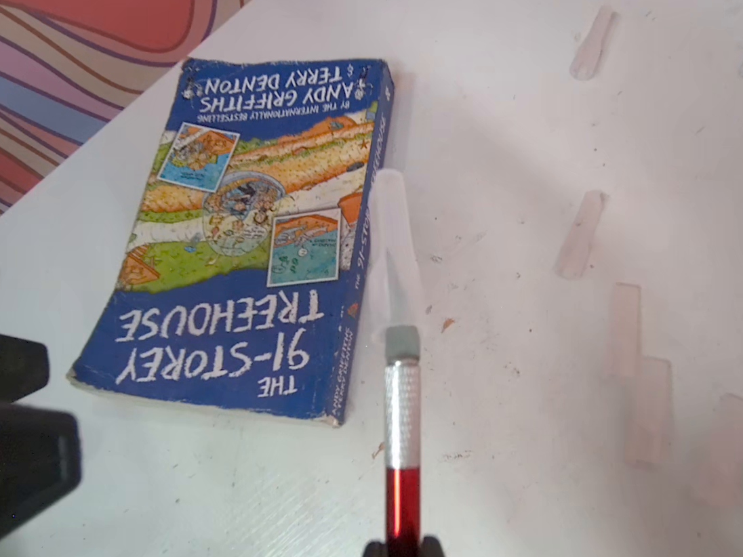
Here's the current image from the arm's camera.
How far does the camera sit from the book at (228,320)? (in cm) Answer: The camera is 22.8cm from the book at (228,320).
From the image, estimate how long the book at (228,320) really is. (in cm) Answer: 19.5cm end to end.
